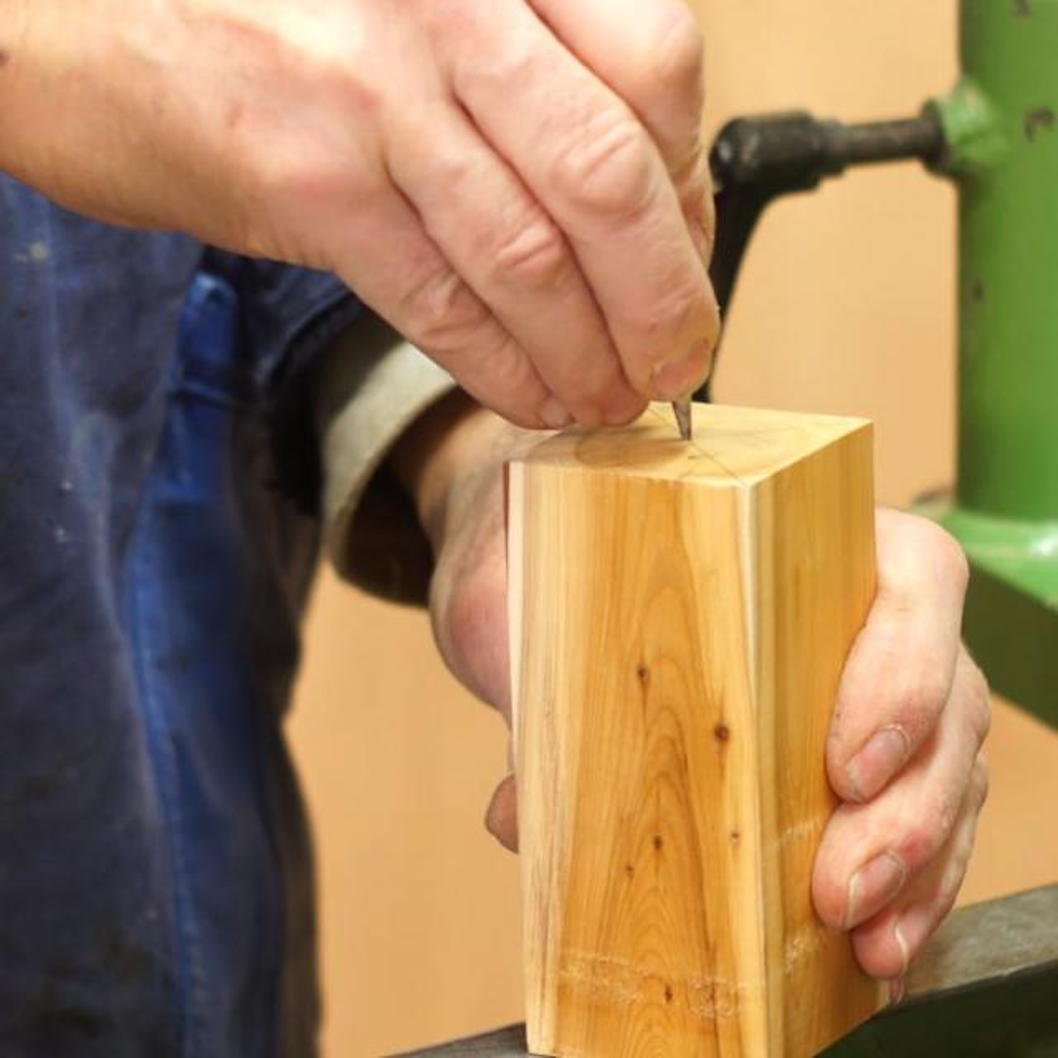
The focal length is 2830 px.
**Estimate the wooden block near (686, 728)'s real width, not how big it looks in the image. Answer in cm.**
About 6.7 cm.

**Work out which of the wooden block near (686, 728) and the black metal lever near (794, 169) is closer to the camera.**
It's the wooden block.

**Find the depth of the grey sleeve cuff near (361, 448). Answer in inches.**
Close to 31.0 in.

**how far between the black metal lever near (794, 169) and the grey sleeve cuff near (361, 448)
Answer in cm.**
It's about 14.5 cm.

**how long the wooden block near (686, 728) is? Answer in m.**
It's 0.141 m long.

